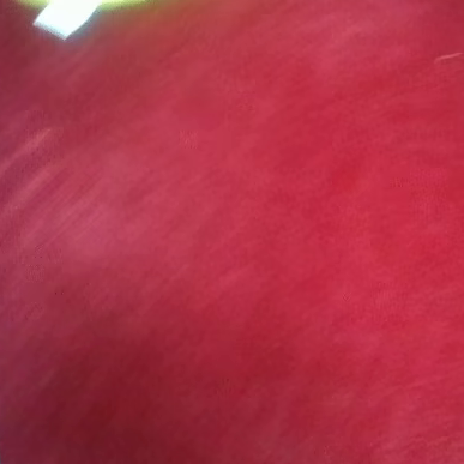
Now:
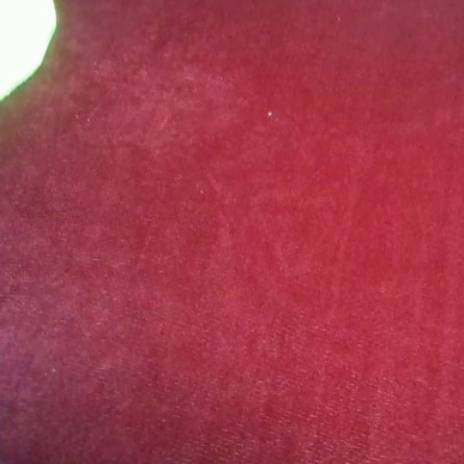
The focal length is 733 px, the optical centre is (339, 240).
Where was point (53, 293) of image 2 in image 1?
[199, 192]
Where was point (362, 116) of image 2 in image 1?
out of view
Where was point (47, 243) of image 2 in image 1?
[203, 142]
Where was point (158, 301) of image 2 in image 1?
[294, 225]
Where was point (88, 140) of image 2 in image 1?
[261, 46]
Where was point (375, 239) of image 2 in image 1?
out of view
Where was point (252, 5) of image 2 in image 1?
out of view
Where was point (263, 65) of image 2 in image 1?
[452, 2]
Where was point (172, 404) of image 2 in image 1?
[285, 329]
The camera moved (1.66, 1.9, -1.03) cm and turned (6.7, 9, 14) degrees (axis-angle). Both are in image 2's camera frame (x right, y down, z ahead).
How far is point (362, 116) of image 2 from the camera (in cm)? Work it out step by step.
Match in image 1: out of view, so can't triangulate
Estimated depth ~ 47.7 cm
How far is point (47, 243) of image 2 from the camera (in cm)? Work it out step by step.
Match in image 1: (203, 142)
Lens distortion: small
Corrected for the turn = (203, 142) rotated by (-6.7, -9, -14) degrees = (71, 277)
Parallax in y = 277 - 243 = 34 px
Pixels from centre = 277 - 240 = 37 px
Depth = (focal length * move down - pixels from centre * move ahead) / parallax = (733 * 1.9 - 37 * (-1.03)) / 34 = (1392.7 - (-38.11)) / 34 = 1430.81 / 34 = 42.1 cm
